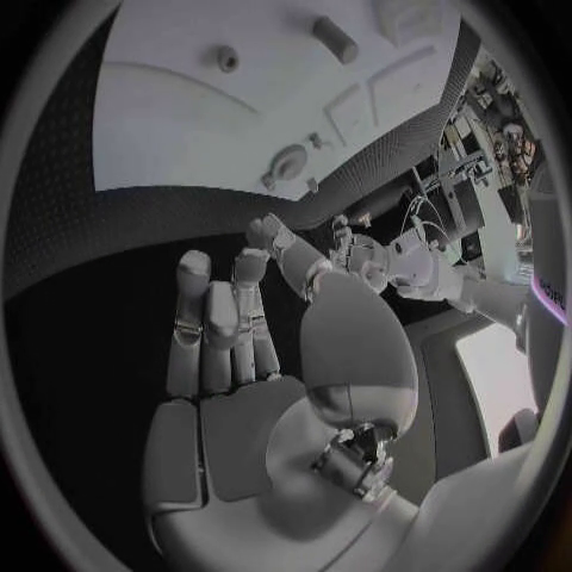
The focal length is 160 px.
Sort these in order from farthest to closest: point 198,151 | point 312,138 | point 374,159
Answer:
point 374,159 → point 312,138 → point 198,151

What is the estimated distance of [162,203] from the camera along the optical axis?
171 millimetres

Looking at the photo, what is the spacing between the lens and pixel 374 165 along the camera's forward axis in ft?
1.184

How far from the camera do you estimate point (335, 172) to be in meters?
0.332

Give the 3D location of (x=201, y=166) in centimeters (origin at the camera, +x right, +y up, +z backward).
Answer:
(-9.4, 11.3, -15.7)

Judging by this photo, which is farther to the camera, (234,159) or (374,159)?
(374,159)

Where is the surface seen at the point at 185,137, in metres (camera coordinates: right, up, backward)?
(-0.091, 0.112, -0.111)

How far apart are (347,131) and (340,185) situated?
9.35 inches

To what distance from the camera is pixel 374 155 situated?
311 mm

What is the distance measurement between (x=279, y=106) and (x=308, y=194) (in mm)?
286

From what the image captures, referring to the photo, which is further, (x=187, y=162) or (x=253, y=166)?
(x=253, y=166)

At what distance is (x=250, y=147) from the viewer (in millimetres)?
168

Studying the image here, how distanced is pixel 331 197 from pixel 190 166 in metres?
0.454

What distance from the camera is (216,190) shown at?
0.709 ft

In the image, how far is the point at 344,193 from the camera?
501 millimetres

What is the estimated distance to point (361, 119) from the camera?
0.175m

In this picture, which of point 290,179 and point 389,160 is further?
point 389,160

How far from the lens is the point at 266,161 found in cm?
20.7

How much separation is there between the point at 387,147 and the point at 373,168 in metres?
0.097

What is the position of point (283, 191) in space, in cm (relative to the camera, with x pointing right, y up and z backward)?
(0.3, 15.8, -31.4)

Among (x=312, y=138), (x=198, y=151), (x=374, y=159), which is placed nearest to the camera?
(x=198, y=151)

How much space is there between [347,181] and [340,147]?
0.197m

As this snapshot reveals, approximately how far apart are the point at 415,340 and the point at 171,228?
3221mm
